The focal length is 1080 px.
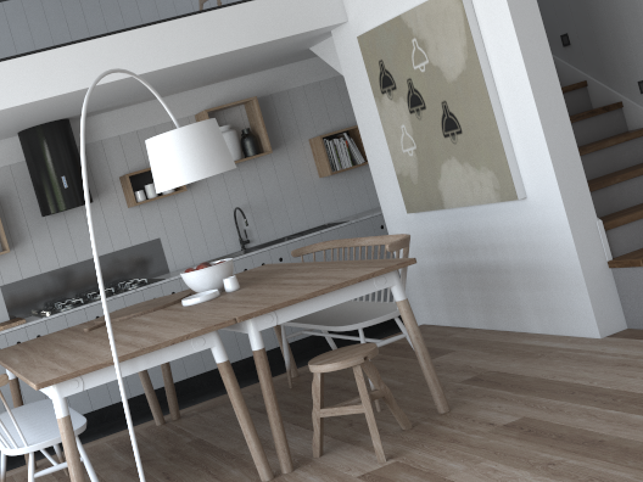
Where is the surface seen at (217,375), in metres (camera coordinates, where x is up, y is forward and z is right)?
(-1.04, 8.26, -0.80)

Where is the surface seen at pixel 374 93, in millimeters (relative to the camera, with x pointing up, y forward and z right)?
(976, 7164, 340)

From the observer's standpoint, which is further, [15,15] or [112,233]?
[112,233]

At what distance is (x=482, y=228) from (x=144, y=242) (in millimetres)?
3162

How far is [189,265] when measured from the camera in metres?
8.79

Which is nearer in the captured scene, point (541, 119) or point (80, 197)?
point (541, 119)

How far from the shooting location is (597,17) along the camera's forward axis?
6996mm

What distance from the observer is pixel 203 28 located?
272 inches

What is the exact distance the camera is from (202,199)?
29.0 ft

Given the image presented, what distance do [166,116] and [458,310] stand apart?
3078mm

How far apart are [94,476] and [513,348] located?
2525 millimetres

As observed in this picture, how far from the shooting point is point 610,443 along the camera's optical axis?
13.8 ft

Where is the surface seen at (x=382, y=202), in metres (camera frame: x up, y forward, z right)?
(0.27, 7.65, 0.42)

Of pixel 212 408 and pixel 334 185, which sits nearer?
pixel 212 408

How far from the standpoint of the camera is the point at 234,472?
5136mm

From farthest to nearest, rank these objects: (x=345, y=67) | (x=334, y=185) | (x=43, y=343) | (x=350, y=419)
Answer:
(x=334, y=185) → (x=345, y=67) → (x=43, y=343) → (x=350, y=419)

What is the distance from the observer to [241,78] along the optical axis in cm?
904

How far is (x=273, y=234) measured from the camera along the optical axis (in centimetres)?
908

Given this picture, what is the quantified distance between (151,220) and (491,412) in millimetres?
4336

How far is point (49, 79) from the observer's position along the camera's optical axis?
6.52 meters

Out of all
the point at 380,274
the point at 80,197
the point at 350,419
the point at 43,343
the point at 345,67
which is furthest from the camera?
the point at 80,197

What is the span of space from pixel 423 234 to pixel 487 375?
5.65ft

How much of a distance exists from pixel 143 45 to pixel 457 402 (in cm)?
305
